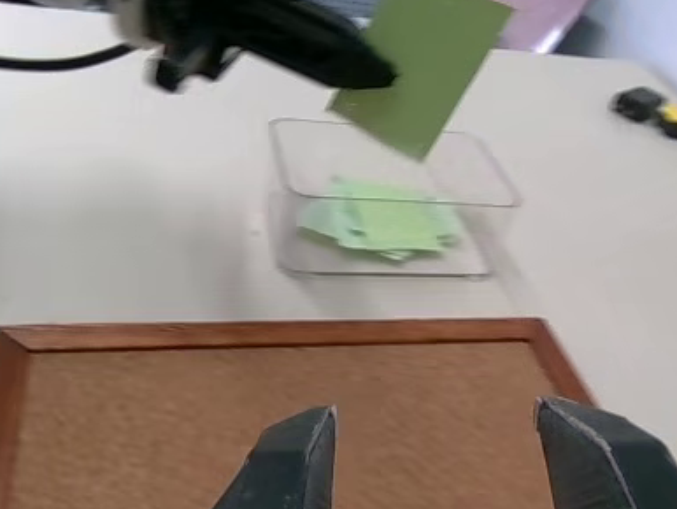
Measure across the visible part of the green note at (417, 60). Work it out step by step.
True size ≈ 5.0 cm
Opposite edges: (365, 34), (467, 85)
Size in the image = √((467 - 365)² + (85 - 34)²) = 114 px
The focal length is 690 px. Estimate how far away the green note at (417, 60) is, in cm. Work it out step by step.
Distance from the camera = focal length · true size / size in the image = 690 · 5.0 / 114 = 30.3 cm
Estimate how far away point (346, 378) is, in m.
0.34
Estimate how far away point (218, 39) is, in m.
0.29
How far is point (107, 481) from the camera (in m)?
0.27
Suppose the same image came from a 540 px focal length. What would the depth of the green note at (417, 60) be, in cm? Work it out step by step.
Distance from the camera = focal length · true size / size in the image = 540 · 5.0 / 114 = 23.7 cm
